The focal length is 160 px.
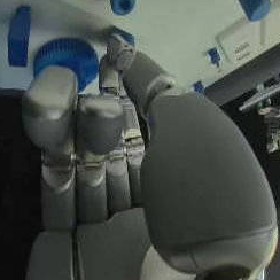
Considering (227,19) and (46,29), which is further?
(227,19)

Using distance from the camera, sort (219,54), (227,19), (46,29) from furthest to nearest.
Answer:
(219,54), (227,19), (46,29)

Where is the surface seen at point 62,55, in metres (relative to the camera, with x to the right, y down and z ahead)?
(-0.060, -0.049, 0.102)

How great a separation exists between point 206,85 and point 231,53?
129 millimetres

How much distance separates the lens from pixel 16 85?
0.124 meters

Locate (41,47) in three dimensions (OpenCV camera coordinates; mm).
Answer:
(-78, -54, 98)

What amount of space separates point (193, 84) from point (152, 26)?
18.4 cm

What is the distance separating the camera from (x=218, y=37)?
14.9 cm

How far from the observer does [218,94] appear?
0.427 metres

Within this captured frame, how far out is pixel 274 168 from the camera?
200.1cm

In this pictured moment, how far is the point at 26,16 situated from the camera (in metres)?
0.066

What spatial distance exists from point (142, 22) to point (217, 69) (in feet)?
0.647

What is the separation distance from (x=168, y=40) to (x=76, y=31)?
85 millimetres

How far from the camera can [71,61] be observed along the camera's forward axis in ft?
0.357

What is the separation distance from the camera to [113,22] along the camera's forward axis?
9.2 centimetres

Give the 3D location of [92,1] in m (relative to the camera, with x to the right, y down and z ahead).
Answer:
(-0.028, -0.060, 0.070)

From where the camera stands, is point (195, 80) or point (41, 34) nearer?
point (41, 34)

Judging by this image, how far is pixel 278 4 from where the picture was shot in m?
0.100

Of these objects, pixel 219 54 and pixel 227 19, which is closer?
pixel 227 19

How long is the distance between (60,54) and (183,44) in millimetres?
121

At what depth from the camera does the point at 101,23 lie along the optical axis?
0.099 meters

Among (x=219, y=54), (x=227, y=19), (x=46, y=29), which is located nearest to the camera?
(x=46, y=29)

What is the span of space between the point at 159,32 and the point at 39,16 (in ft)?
0.309
